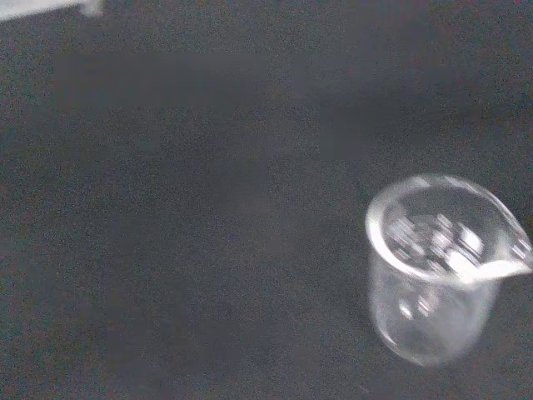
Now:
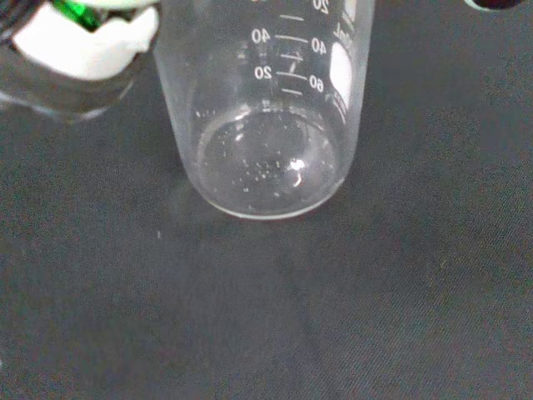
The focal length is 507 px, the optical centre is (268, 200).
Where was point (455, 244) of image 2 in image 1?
out of view
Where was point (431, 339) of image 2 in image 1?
out of view
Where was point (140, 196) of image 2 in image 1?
[348, 356]
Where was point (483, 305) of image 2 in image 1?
out of view
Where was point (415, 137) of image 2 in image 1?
out of view
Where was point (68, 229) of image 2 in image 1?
[303, 389]
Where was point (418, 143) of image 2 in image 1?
out of view
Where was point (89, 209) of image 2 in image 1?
[314, 370]
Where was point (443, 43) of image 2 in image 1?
out of view
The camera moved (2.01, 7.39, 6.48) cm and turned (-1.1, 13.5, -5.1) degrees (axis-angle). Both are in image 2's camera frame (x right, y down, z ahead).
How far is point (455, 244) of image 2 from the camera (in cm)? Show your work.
Match in image 1: out of view, so can't triangulate
Estimated depth ≈ 19.1 cm
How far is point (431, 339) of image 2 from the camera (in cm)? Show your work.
Match in image 1: out of view, so can't triangulate
Estimated depth ≈ 16.5 cm
